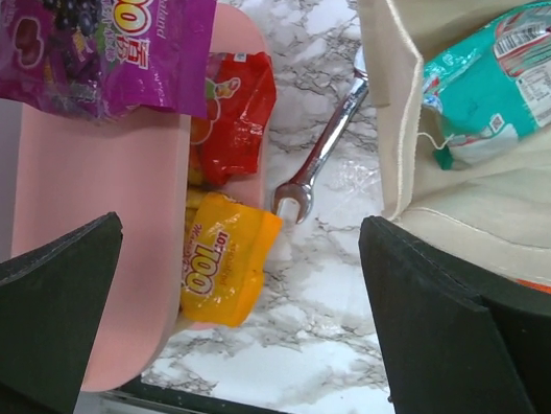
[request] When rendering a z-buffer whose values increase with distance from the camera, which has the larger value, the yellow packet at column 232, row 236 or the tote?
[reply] the yellow packet
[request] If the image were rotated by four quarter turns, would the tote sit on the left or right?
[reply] right
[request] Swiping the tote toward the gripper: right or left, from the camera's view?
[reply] left
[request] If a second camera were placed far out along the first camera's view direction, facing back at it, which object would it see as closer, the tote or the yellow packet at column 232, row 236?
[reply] the yellow packet
